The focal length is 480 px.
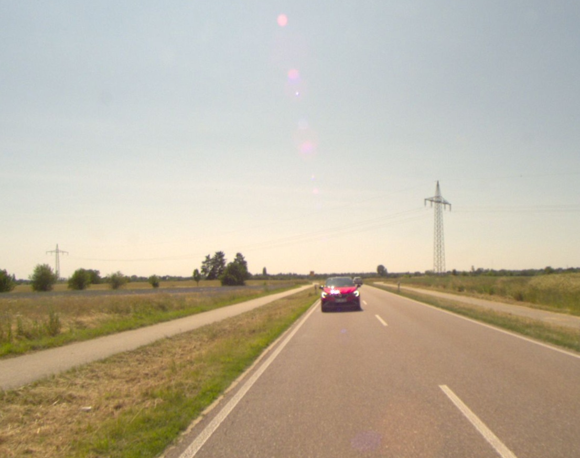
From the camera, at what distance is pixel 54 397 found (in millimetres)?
7877

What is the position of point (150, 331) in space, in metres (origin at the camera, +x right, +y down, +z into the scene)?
(-5.13, 3.91, 18.15)

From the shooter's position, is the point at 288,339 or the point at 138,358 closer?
the point at 138,358

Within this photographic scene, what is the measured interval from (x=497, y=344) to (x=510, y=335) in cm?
181

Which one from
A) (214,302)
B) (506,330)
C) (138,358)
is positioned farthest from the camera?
(214,302)

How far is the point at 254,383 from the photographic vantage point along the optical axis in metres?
7.66

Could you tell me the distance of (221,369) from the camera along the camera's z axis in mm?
8636

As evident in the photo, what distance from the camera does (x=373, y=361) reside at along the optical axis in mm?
8964

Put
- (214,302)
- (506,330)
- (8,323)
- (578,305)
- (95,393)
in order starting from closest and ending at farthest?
(95,393) → (506,330) → (8,323) → (578,305) → (214,302)

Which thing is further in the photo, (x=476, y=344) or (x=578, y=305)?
(x=578, y=305)

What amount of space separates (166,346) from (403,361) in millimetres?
7147

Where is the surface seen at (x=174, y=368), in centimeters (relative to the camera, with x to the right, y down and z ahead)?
(-237, 295, 1002)

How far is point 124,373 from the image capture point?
9914 millimetres

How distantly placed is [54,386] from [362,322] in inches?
409

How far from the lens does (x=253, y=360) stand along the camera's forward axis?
9504mm

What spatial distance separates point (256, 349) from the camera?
10.7 m

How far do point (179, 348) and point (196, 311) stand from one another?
14.0 m

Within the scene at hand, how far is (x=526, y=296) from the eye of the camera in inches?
1056

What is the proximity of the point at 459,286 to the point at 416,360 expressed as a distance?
37.9 m

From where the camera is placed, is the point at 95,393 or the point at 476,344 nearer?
the point at 95,393

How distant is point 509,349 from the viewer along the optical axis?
31.5ft

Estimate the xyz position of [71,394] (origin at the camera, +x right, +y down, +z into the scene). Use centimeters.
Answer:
(-359, 278, 808)

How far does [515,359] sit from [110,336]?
13.4m
